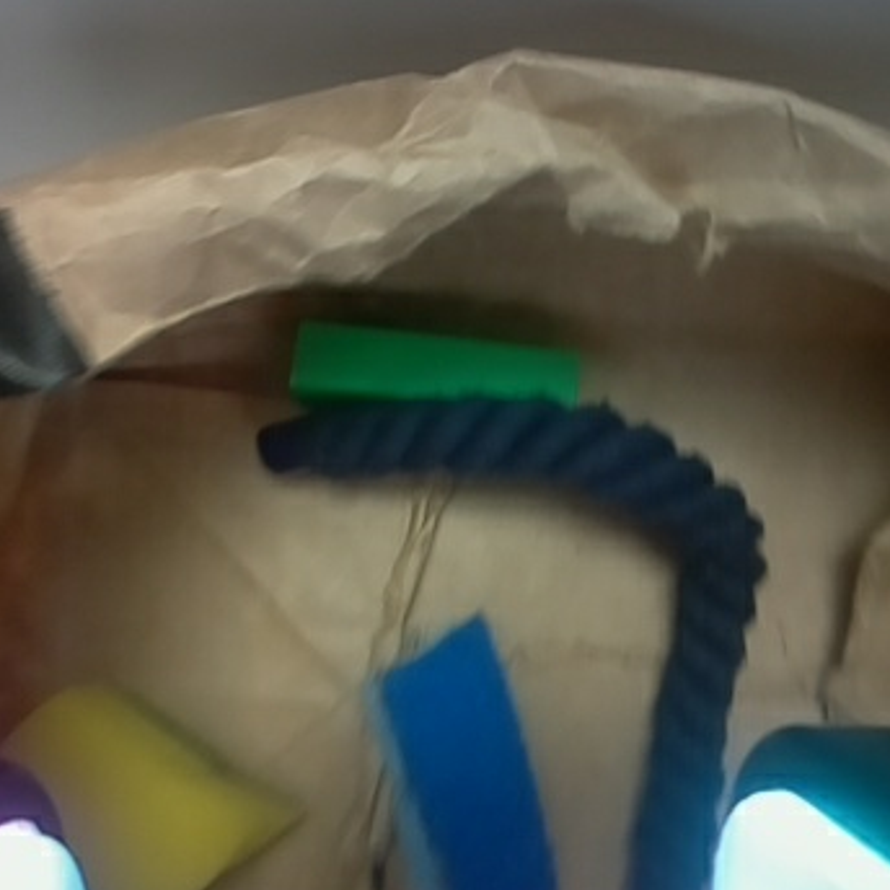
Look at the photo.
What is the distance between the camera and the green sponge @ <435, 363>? 18.1 cm
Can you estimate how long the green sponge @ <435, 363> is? 6.0 cm
